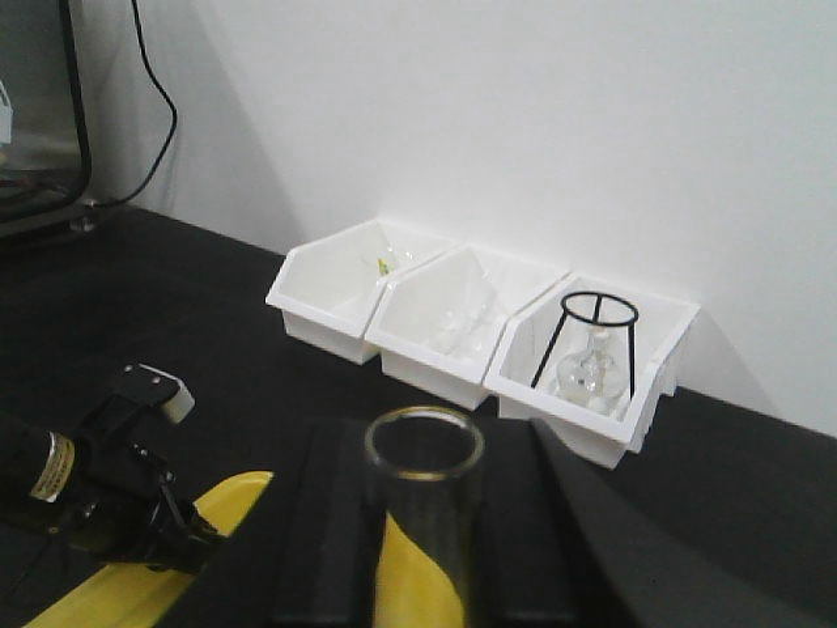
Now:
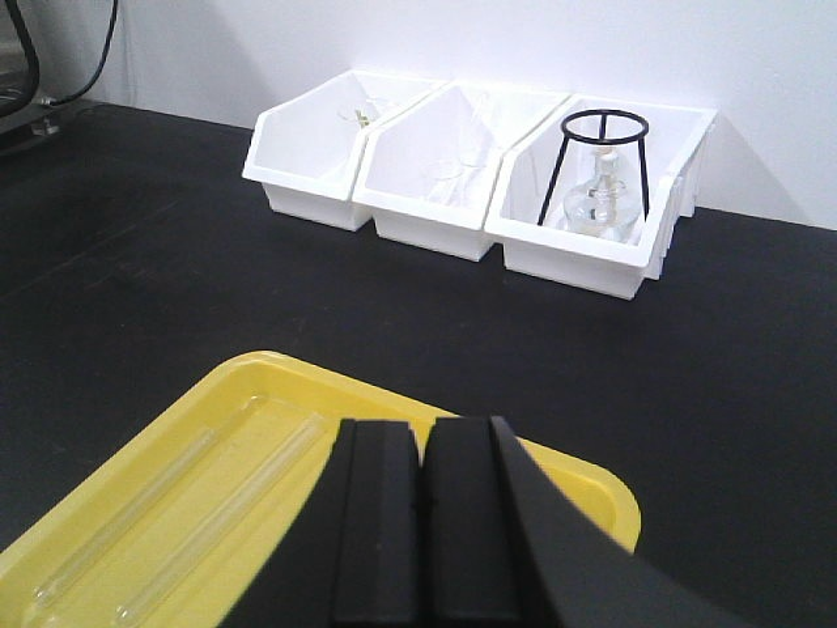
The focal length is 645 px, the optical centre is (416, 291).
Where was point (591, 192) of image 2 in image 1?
[583, 363]
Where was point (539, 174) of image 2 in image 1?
[537, 341]
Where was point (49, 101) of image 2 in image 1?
[92, 203]
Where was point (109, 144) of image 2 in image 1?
[140, 249]
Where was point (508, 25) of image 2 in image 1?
[522, 204]
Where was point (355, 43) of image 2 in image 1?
[384, 196]
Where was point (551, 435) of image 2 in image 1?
hidden
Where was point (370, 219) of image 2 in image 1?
[377, 355]
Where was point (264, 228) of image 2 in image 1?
[276, 350]
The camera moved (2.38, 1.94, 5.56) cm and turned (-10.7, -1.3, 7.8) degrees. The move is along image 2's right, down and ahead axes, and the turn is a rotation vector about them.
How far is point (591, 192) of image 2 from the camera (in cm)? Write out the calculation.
Same point in image 1: (583, 363)
Lens distortion: small
With the camera's turn undone = (583, 363) rotated by (10.7, 1.3, -7.8) degrees = (599, 218)
Shift in y = 218 - 192 = 26 px
Pixels from centre = 218 - 291 = -73 px
Depth = (focal length · move down - pixels from centre · move ahead) / shift = (645 · 1.94 - (-73) · 5.56) / 26 = (1251.3 - (-405.88)) / 26 = 1657.18 / 26 = 63.7 cm
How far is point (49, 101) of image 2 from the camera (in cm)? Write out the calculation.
Same point in image 1: (92, 203)
Lens distortion: small
With the camera's turn undone = (92, 203) rotated by (10.7, 1.3, -7.8) degrees = (81, 124)
Shift in x = 81 - 49 = 32 px
Pixels from centre = 81 - 416 = -335 px
Depth = (focal length · move right - pixels from centre · move ahead) / shift = (645 · 2.38 - (-335) · 5.56) / 32 = (1535.1 - (-1862.6)) / 32 = 3397.7 / 32 = 106.2 cm
